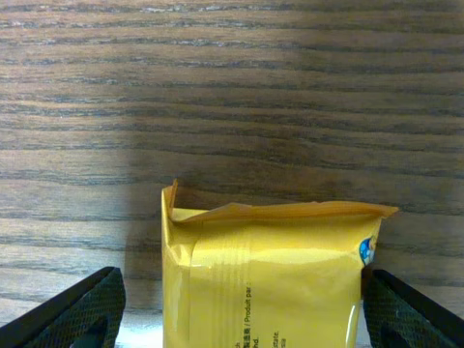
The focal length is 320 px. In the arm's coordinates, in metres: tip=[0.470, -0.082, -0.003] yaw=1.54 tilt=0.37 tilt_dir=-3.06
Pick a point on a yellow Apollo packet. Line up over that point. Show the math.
Yellow Apollo packet: pixel (264, 264)
Spot straight below the gripper: (238, 285)
Error right in the image ≈ 0.007 m
Error up in the image ≈ 0.014 m
Image right, in the arm's axes = (cos(yaw), sin(yaw)) = (cos(1.54), sin(1.54)) = (0.031, 1.000)
Image up, in the arm's axes = (-sin(yaw), cos(yaw)) = (-1.000, 0.031)
Move = error right * image right + error up * image up = 0.007 * (0.031, 1.000) + 0.014 * (-1.000, 0.031) = (-0.014, 0.007) m
Target = tip + move = (0.470, -0.082) + (-0.014, 0.007) = (0.456, -0.075) m
Length of the move = sqrt((-0.014)^2 + 0.007^2) = 0.016 m
Lined up to begin with (within 0.02 m)? 0.016 < 0.02, so yes
